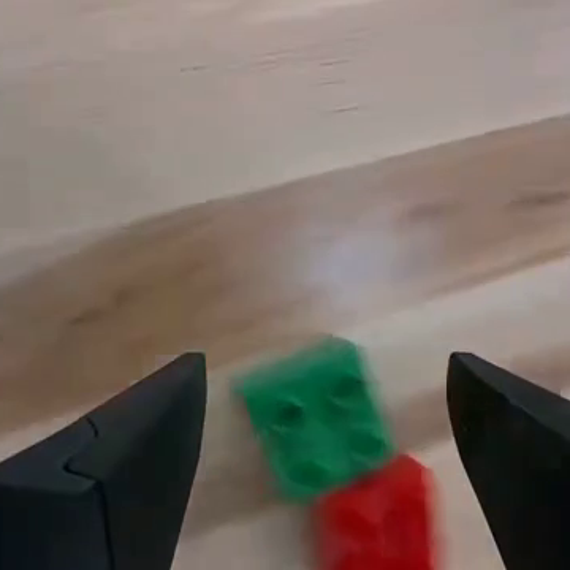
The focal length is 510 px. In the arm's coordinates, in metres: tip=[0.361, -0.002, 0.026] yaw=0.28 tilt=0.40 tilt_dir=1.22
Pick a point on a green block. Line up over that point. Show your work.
Green block: at (311, 406)
Where the gripper would land: (314, 368)
Gap right in the image: about -0.002 m
Gap up in the image: about -0.009 m
Image right, in the arm's axes = (cos(yaw), sin(yaw)) = (cos(0.28), sin(0.28)) = (0.961, 0.276)
Image up, in the arm's axes = (-sin(yaw), cos(yaw)) = (-0.276, 0.961)
Move = gap right * image right + gap up * image up = -0.002 * (0.961, 0.276) + (-0.009) * (-0.276, 0.961) = (0.001, -0.009) m
Target = tip + move = (0.361, -0.002) + (0.001, -0.009) = (0.362, -0.011) m
Length of the move = sqrt(0.001^2 + (-0.009)^2) = 0.009 m
Already lined up (within 0.02 m)? 0.009 < 0.02, so yes
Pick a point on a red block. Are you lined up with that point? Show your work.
Red block: at (374, 515)
Where the gripper would land: (314, 368)
Gap right in the image: about 0.014 m
Gap up in the image: about -0.037 m
Image right, in the arm's axes = (cos(yaw), sin(yaw)) = (cos(0.28), sin(0.28)) = (0.961, 0.276)
Image up, in the arm's axes = (-sin(yaw), cos(yaw)) = (-0.276, 0.961)
Move = gap right * image right + gap up * image up = 0.014 * (0.961, 0.276) + (-0.037) * (-0.276, 0.961) = (0.024, -0.032) m
Target = tip + move = (0.361, -0.002) + (0.024, -0.032) = (0.385, -0.034) m
Length of the move = sqrt(0.024^2 + (-0.032)^2) = 0.040 m
Lined up (within 0.02 m)? 0.040 >= 0.02, so no
